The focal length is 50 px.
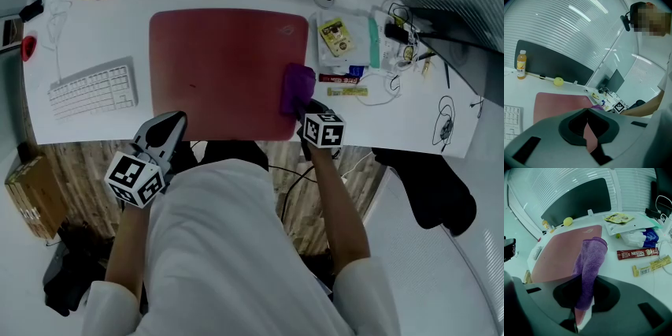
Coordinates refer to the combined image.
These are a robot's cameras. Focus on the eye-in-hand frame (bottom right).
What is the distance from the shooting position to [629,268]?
3.88 inches

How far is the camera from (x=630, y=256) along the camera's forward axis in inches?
4.19

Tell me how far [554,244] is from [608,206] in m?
0.46

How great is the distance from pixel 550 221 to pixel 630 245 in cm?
79.3

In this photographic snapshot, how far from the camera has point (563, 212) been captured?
36.8 centimetres

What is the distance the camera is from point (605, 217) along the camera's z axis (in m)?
0.19

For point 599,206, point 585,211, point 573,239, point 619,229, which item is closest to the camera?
point 619,229

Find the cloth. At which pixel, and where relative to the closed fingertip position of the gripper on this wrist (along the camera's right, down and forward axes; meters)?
(590, 263), offset (0.012, -0.028, -0.013)

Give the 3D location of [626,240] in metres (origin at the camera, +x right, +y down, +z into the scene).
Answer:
(0.109, -0.032, 0.117)

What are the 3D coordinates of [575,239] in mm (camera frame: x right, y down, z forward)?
(-57, -57, 230)

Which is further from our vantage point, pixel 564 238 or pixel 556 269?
pixel 564 238

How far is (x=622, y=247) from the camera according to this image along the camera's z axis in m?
0.13

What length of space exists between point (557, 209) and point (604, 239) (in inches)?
20.88

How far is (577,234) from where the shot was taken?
0.841 feet

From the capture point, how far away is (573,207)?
317 millimetres

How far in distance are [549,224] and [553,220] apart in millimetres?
79

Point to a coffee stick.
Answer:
[636,253]

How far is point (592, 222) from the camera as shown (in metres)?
0.28

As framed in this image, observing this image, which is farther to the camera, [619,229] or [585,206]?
[585,206]
